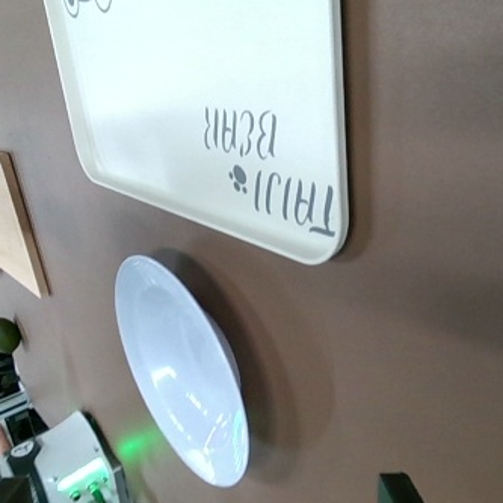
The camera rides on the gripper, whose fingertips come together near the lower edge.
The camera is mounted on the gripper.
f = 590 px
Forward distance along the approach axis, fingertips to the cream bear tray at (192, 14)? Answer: 0.240 m
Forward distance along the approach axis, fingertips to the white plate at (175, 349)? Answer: 0.397 m
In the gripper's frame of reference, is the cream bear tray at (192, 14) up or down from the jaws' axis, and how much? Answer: 0.199 m up
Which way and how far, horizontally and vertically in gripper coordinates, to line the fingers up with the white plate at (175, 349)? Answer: 0.052 m left and 0.064 m down
